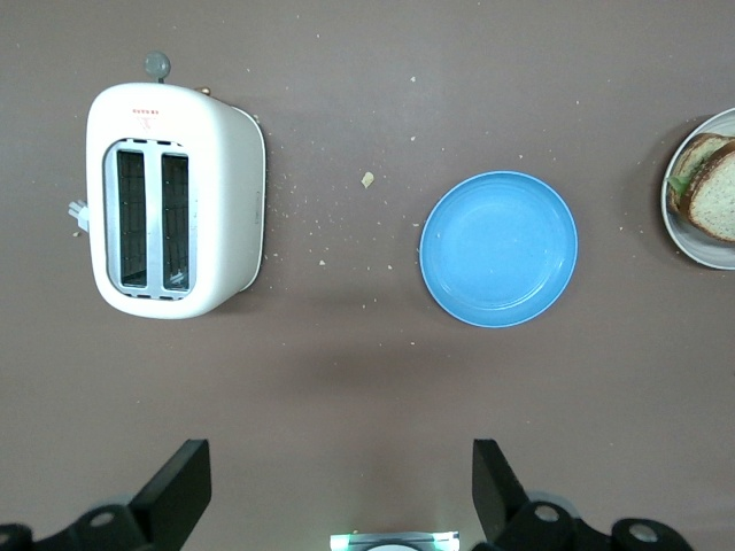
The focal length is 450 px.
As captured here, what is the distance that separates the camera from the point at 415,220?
571 millimetres

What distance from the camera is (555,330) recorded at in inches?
23.58

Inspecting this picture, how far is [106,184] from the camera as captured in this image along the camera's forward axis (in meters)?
0.409

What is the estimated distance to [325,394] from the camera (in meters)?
0.624

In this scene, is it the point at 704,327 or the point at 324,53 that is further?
the point at 704,327

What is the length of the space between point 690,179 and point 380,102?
37.9cm

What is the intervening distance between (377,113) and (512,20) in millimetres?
191

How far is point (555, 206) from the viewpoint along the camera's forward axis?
551 mm

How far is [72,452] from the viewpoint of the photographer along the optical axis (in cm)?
65.0

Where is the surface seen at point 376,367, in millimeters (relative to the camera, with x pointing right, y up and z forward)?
(7, -121, 615)

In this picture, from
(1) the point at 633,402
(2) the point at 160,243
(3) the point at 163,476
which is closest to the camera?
(3) the point at 163,476

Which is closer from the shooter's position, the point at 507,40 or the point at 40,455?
the point at 507,40

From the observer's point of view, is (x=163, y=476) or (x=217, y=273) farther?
(x=217, y=273)

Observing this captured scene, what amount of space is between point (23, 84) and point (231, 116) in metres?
0.309

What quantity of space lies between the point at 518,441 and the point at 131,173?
0.591 metres

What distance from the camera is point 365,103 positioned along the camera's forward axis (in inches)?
21.36

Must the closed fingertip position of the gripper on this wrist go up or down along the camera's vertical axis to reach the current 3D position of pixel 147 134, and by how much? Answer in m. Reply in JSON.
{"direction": "up", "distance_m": 0.193}

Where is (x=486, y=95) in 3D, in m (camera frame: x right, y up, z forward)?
(0.140, 0.224, 0.538)

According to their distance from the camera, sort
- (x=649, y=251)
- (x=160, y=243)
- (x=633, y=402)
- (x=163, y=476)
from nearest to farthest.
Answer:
(x=163, y=476) < (x=160, y=243) < (x=649, y=251) < (x=633, y=402)

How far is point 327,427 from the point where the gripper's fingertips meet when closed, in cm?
49.7

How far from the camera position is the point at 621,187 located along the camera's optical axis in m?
0.559

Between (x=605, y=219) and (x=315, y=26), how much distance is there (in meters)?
0.432

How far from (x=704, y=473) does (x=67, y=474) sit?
938 millimetres

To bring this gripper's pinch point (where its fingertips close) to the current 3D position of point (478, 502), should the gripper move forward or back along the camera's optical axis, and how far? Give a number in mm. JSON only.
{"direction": "back", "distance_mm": 24}

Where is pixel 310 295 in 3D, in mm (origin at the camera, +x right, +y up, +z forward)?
(-81, -20, 594)

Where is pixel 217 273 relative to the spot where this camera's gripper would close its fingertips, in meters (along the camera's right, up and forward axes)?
(-0.139, 0.069, 0.267)

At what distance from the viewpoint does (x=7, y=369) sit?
623 mm
